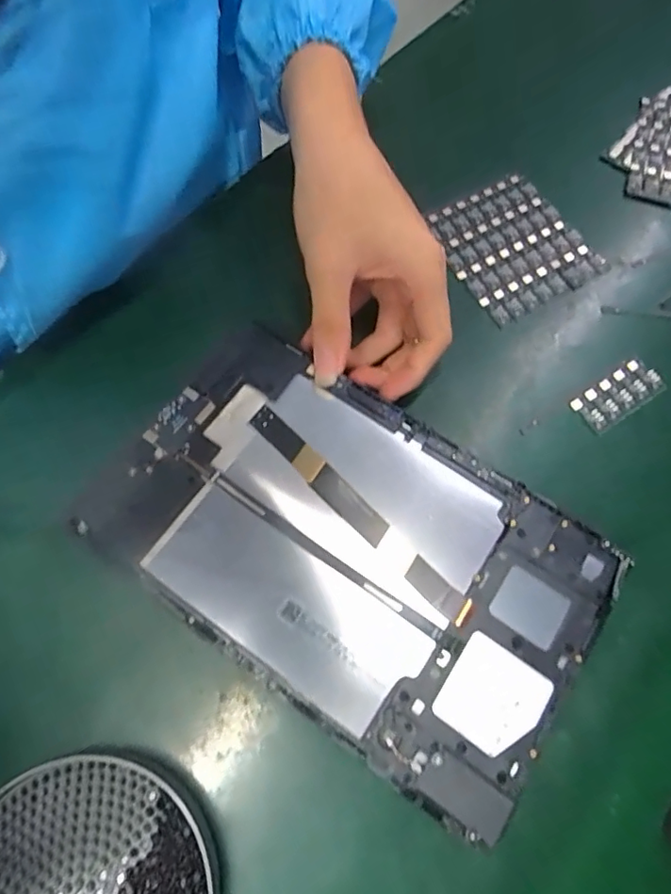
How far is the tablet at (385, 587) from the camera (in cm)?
27.6
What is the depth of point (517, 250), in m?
0.378
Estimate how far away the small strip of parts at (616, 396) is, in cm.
33.0
